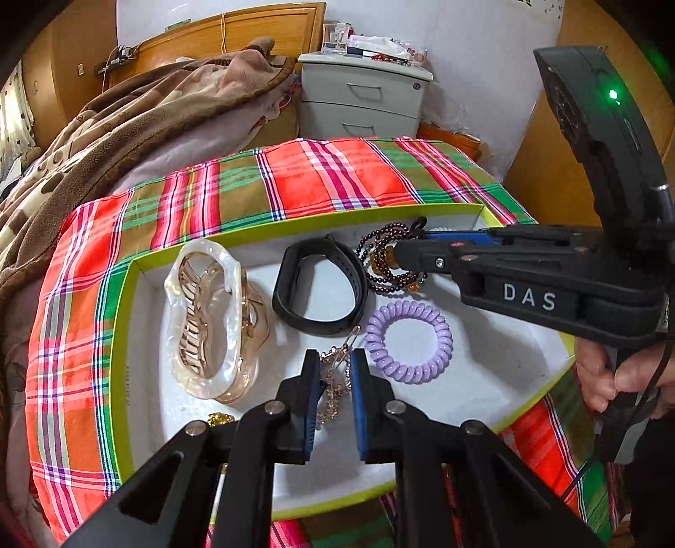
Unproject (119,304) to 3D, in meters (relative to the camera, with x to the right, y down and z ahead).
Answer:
(-0.125, 0.009, 0.113)

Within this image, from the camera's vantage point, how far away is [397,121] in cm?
67.5

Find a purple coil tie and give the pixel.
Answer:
(405, 370)

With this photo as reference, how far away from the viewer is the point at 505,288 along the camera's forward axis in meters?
0.07

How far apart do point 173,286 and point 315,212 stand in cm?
12.8

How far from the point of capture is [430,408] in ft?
0.42

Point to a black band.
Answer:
(317, 327)

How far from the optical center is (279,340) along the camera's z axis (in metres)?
0.14

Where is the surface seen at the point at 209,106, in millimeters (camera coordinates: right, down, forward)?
(-257, -378, 390)

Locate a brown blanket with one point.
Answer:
[127, 127]

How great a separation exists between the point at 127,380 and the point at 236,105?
0.55m

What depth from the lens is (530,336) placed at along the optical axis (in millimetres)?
157

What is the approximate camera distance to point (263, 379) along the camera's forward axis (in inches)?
5.12

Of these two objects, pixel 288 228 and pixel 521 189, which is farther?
pixel 521 189

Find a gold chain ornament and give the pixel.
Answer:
[336, 380]

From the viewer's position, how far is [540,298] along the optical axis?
0.06 meters

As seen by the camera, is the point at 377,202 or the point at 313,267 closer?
the point at 313,267

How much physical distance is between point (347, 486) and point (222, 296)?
0.439 ft

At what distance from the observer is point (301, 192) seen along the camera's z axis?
0.703ft

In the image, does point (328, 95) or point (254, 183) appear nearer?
point (254, 183)

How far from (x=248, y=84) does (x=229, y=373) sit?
71.6 cm
